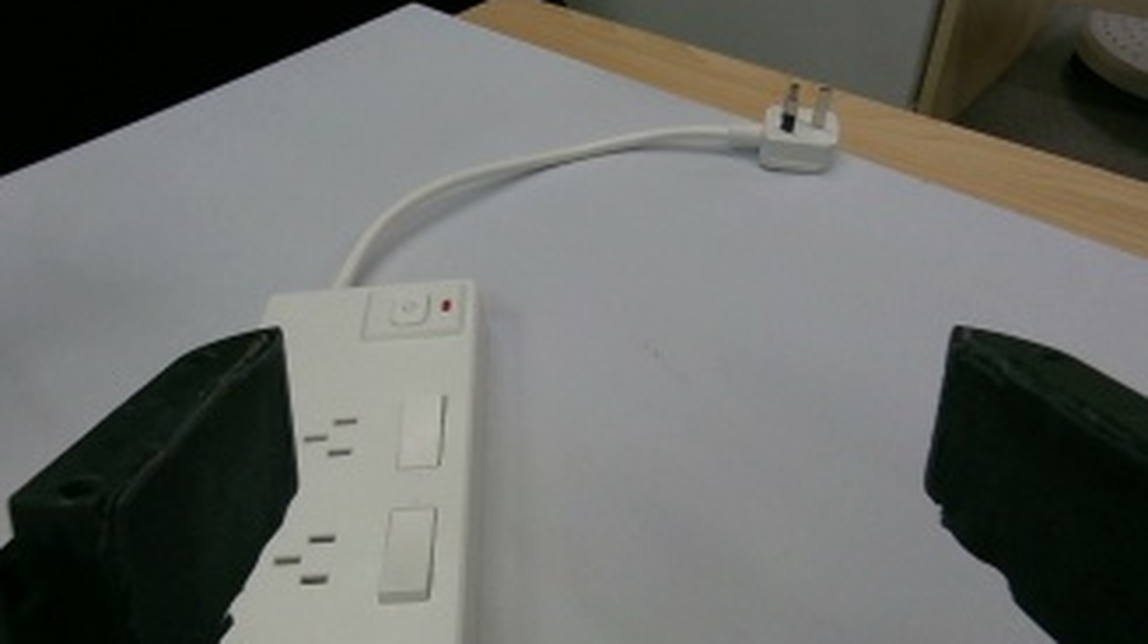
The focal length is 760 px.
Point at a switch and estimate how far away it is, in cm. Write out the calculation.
Position in the image: (414, 523)
Edge pixels: (404, 605), (410, 510)
Span in pixels = √((410 - 404)² + (605 - 510)²) = 95 px
Actual span ≈ 2.7 cm
Depth = focal length × actual span / span in pixels = 760 × 2.7 / 95 = 21.6 cm
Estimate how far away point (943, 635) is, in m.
0.209
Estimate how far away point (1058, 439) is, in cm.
7.8
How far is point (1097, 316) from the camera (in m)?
0.291
